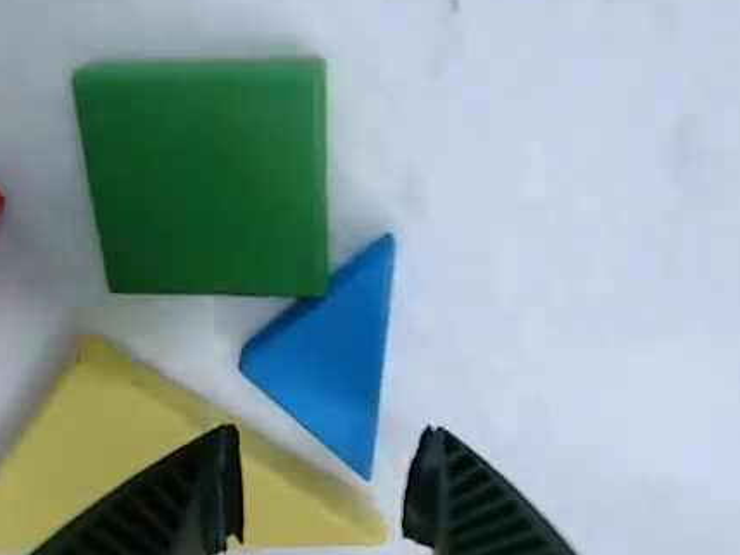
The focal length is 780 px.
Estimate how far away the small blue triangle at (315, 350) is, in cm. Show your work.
True size ≈ 2.5 cm
Endpoints: (245, 343), (384, 358)
Size in pixels = √((384 - 245)² + (358 - 343)²) = 140 px
Distance = focal length × true size / size in pixels = 780 × 2.5 / 140 = 13.9 cm
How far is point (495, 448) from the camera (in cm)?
14.6
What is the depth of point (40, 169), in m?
0.13
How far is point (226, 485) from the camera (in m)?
0.12
